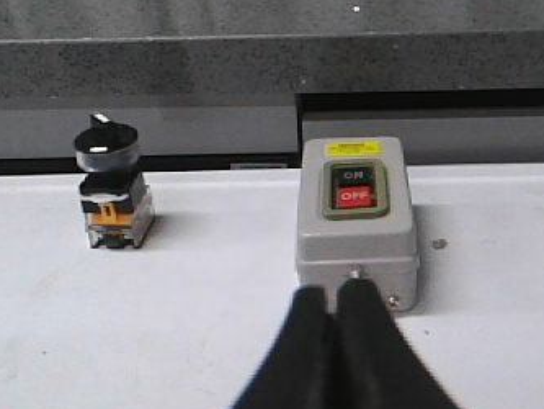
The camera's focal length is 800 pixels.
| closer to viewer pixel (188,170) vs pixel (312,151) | pixel (312,151) |
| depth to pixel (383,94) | 21 inches |
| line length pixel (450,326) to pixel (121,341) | 6 inches |
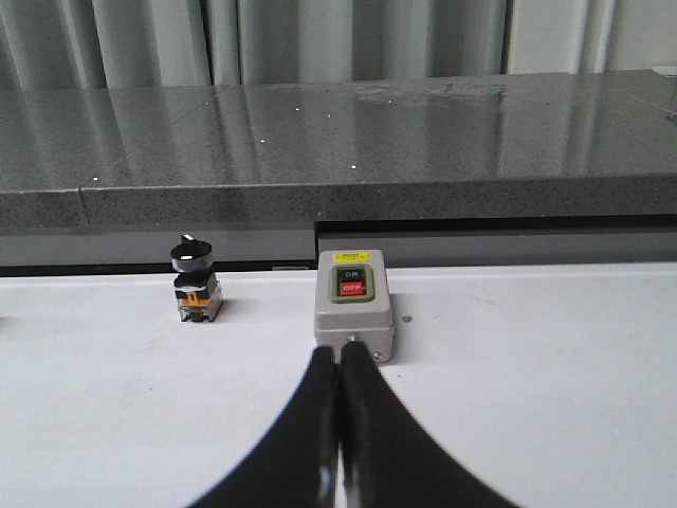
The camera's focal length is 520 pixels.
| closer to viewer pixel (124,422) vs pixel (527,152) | pixel (124,422) |
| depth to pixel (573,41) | 41 inches |
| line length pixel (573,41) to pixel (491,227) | 28 inches |
